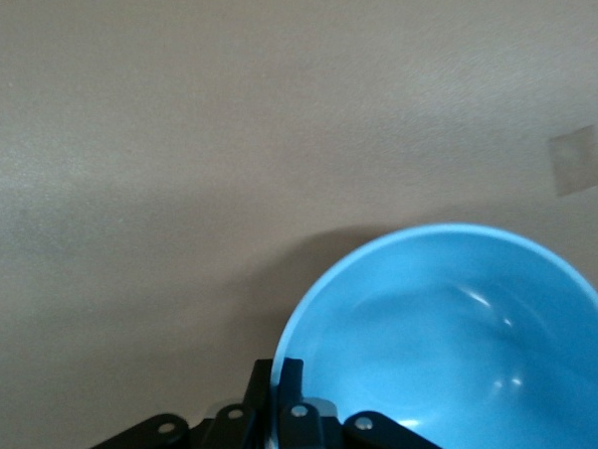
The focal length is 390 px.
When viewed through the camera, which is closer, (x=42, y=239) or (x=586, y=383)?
(x=586, y=383)

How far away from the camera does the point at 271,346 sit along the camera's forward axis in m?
0.191

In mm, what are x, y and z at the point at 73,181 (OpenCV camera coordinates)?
(-100, -19, 173)

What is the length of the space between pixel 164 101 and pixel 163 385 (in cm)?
13.5

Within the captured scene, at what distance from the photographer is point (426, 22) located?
0.566ft

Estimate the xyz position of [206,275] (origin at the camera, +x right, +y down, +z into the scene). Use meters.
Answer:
(-0.044, 0.024, 0.184)

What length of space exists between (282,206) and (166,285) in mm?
66

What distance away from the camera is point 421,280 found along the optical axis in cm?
17.8

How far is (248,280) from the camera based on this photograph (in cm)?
18.5

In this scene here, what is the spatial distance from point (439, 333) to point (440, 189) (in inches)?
2.71

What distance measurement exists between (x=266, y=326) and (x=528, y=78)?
0.169 meters

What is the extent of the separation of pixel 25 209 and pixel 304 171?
126 millimetres

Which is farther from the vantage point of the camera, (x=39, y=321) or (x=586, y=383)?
(x=39, y=321)

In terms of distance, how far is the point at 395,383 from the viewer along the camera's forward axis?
7.34 inches

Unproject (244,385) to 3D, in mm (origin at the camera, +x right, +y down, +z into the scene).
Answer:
(-27, 81, 193)

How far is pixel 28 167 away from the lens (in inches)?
6.74

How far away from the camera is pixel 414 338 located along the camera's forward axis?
18.5 cm

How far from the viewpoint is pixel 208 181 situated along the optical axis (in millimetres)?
177

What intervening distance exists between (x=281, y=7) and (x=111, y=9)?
0.233 ft

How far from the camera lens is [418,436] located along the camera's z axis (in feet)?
0.336
